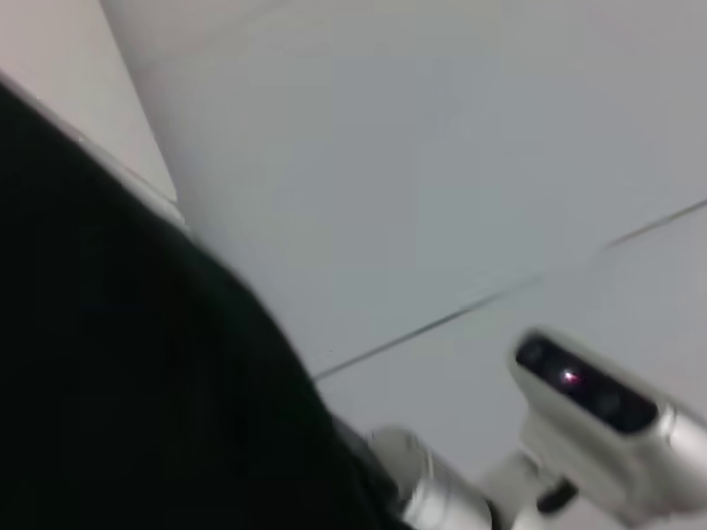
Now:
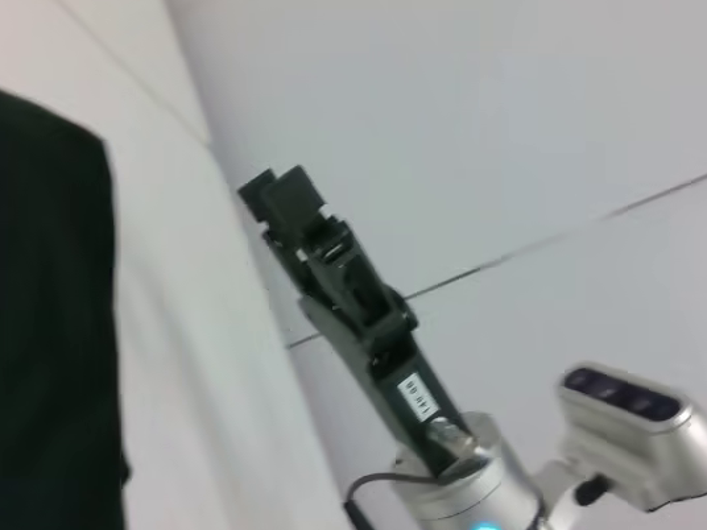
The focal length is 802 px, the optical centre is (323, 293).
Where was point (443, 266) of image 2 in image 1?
[410, 315]
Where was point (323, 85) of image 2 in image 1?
[282, 136]
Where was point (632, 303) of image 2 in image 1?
[599, 345]
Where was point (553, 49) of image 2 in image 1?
[507, 94]
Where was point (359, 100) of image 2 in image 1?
[318, 151]
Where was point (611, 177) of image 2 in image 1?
[571, 219]
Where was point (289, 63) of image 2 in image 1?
[247, 116]
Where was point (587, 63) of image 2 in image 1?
[542, 108]
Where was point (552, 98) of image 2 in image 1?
[509, 143]
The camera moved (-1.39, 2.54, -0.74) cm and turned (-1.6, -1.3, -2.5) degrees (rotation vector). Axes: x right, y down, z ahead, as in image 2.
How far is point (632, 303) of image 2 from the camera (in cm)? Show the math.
In image 1: (599, 345)
Lens distortion: small
With the camera's turn undone = (599, 345) rotated by (1.6, 1.3, 2.5) degrees = (617, 335)
Parallax in y = 335 − 303 = 32 px
Pixels from centre = 335 − 293 = 42 px
Depth = (focal length × move down − pixels from centre × move ahead) ÷ parallax = (802 × 2.54 − 42 × (-0.74)) ÷ 32 = (2037.08 − (-31.08)) ÷ 32 = 2068.16 ÷ 32 = 64.6 cm
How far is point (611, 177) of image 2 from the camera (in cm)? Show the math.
In image 1: (571, 219)
Lens distortion: small
With the camera's turn undone = (571, 219) rotated by (1.6, 1.3, 2.5) degrees = (595, 207)
Parallax in y = 207 − 177 = 30 px
Pixels from centre = 207 − 293 = -86 px
Depth = (focal length × move down − pixels from centre × move ahead) ÷ parallax = (802 × 2.54 − (-86) × (-0.74)) ÷ 30 = (2037.08 − 63.64) ÷ 30 = 1973.44 ÷ 30 = 65.8 cm
